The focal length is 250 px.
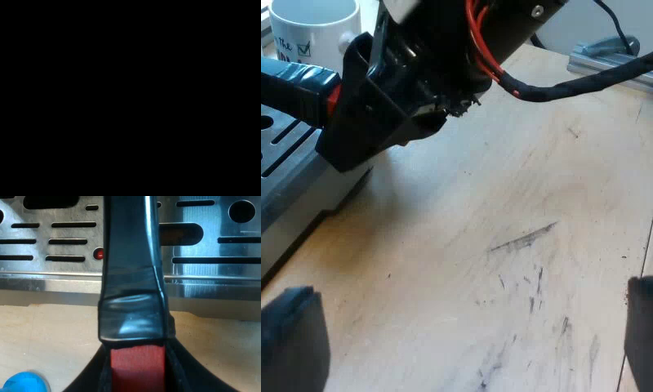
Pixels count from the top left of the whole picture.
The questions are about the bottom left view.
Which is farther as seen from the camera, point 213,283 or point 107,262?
point 213,283

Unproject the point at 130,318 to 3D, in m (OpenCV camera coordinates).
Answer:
(-0.001, 0.007, 0.093)

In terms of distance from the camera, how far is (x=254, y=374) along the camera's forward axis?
21.3 centimetres

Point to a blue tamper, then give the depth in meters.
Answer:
[24,381], 0.238 meters

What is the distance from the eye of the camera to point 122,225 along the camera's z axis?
0.332ft

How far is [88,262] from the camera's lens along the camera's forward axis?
0.681 feet

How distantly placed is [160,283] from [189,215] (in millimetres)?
119

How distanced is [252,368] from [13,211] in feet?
0.85

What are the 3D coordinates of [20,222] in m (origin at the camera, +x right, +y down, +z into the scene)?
(-0.105, -0.070, 0.231)

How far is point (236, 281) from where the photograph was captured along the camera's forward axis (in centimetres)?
17.7

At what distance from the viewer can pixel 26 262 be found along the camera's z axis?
22.0 cm

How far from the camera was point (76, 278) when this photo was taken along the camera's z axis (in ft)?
0.68

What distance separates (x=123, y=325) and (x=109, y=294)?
0.044 feet

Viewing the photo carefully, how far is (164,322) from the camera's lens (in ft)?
0.31

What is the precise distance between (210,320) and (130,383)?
0.16 meters

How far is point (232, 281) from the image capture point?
0.18 m

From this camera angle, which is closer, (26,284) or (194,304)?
(194,304)

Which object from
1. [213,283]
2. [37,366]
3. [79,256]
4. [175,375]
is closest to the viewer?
[175,375]
